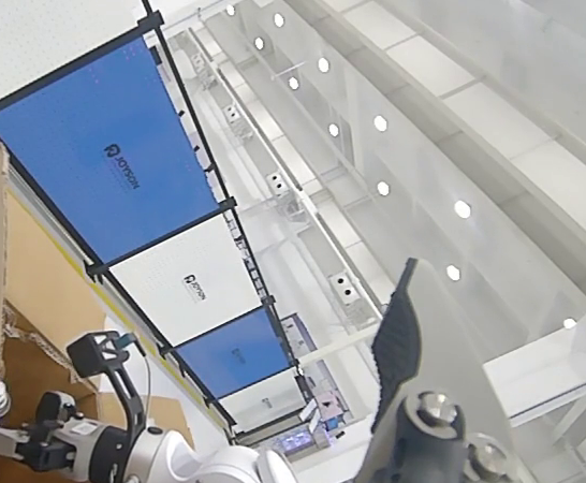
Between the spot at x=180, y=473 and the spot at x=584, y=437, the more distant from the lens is the spot at x=584, y=437.
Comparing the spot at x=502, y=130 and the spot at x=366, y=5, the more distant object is the spot at x=366, y=5.
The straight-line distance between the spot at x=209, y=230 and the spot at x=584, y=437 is 19.1 ft.
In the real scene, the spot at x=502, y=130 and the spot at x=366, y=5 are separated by 8.3 ft, point to point.
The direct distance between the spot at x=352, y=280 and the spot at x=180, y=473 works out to 24.3 ft.
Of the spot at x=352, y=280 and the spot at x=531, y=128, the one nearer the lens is the spot at x=531, y=128.
